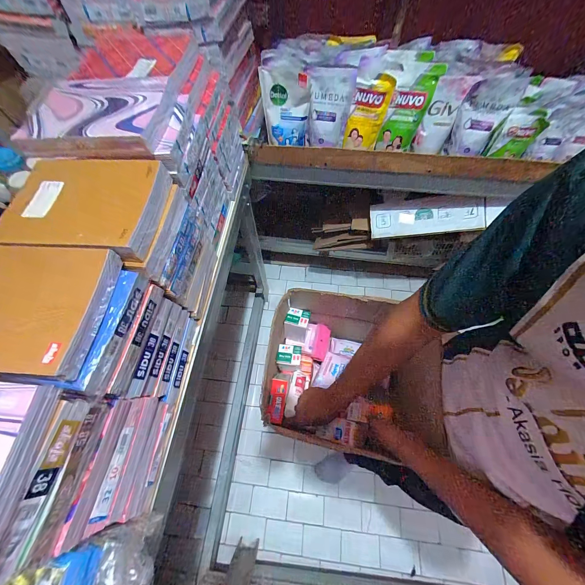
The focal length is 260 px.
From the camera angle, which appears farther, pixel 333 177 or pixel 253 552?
pixel 253 552

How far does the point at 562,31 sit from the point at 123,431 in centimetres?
139.2

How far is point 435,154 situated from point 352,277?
30.82 inches

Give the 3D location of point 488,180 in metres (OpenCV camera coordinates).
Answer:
(0.588, -0.340, 0.780)

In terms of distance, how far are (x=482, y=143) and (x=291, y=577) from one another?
4.767 feet

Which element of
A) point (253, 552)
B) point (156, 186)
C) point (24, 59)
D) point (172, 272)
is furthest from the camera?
point (253, 552)

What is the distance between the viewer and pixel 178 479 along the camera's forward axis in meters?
1.07

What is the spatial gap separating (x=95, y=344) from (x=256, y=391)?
1.00m

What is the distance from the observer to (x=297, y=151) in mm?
778

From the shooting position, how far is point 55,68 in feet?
2.20

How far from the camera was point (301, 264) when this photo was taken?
152.3cm

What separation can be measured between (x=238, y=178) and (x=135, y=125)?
0.35 metres

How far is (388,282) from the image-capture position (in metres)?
1.45

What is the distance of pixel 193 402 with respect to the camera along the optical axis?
1.20 meters

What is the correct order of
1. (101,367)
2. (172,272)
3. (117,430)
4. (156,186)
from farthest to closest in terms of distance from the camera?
1. (172,272)
2. (156,186)
3. (117,430)
4. (101,367)

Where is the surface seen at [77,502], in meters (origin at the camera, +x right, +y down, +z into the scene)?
(-0.256, 0.249, 0.309)

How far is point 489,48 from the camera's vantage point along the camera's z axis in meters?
0.70

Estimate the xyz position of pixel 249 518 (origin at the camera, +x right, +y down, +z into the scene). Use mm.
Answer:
(-171, 892, 1030)

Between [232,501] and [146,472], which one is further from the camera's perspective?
[232,501]

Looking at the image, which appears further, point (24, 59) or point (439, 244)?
point (439, 244)

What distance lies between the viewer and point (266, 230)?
3.966 ft

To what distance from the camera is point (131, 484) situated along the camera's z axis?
394 millimetres

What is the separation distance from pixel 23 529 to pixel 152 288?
285 mm
